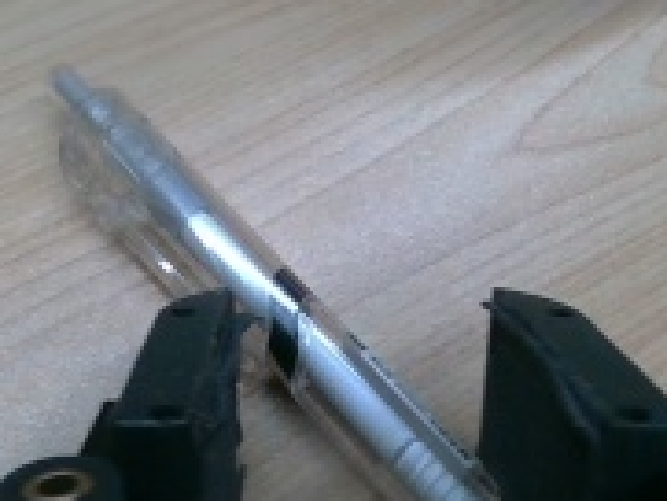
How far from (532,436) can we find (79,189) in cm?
8.3

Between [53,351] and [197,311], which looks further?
[53,351]

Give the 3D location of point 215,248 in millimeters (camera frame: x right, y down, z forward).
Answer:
(-17, 0, 114)

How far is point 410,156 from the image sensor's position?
0.454 feet

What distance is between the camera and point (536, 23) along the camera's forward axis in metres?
0.157

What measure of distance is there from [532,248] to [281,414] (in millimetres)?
50

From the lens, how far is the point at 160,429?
0.224 ft

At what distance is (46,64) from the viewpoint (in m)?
0.142

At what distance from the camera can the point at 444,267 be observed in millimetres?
128

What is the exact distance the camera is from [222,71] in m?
0.145

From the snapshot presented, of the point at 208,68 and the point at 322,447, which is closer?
the point at 322,447

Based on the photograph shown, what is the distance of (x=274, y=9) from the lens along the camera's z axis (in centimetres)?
15.3

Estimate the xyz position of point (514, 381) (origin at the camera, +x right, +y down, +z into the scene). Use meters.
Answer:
(0.019, 0.014, 0.086)

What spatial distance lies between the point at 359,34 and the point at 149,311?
0.220 ft

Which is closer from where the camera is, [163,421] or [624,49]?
[163,421]

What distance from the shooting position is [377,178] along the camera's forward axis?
135mm

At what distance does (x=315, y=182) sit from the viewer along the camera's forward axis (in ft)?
0.440

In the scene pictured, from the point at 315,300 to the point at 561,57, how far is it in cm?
7.5

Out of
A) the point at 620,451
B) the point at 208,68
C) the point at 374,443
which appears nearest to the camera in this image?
the point at 620,451

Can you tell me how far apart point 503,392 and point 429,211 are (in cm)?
5.0

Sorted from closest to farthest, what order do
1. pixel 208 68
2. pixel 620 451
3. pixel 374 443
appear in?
pixel 620 451, pixel 374 443, pixel 208 68

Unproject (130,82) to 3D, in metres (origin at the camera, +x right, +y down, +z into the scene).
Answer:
(-0.036, -0.029, 0.141)

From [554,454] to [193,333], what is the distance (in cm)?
3.8
